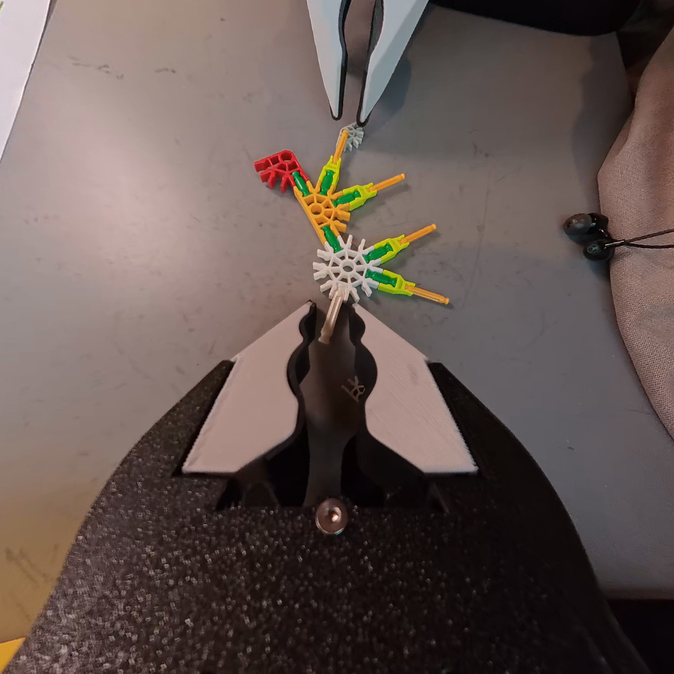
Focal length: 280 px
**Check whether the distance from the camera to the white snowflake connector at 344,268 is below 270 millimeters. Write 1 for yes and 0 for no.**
1

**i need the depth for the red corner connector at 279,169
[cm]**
16.3

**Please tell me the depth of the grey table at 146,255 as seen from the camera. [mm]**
156

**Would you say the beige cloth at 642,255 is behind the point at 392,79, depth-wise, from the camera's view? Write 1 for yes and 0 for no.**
0

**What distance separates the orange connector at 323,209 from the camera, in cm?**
16.0

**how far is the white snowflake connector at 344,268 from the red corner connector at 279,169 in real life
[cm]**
6.9

